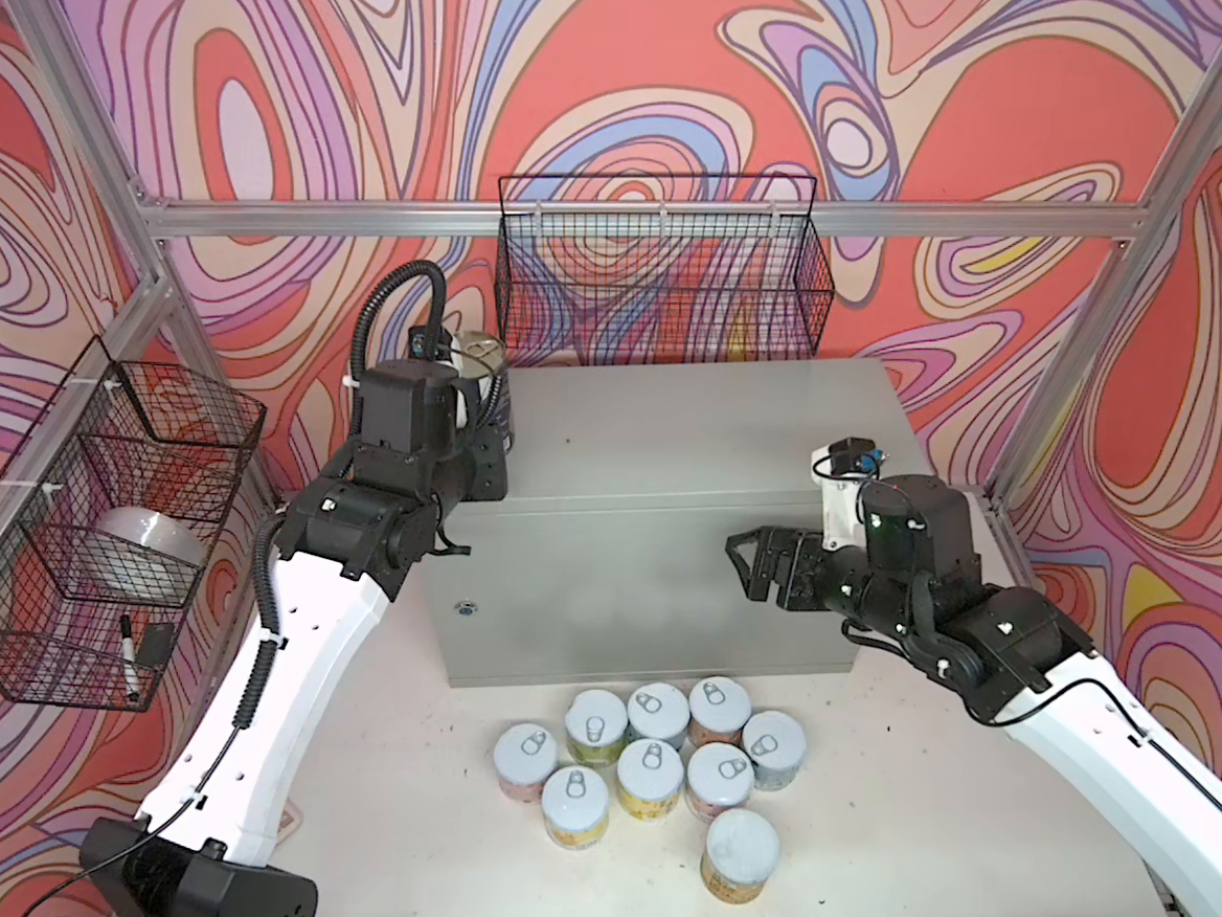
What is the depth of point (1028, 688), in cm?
47.9
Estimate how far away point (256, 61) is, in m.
0.809
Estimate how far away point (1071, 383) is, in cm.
110.0
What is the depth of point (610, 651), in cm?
101.6
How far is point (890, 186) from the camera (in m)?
0.928
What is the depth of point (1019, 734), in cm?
49.7
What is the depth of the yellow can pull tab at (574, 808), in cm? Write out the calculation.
Opposite edges: (574, 764), (574, 852)
Real size ≈ 9.4 cm
Size in the image = 852 - 764 = 88 px
Focal length ≈ 770 px
Depth = focal length * real size / size in the image = 770 * 9.4 / 88 = 82.2 cm
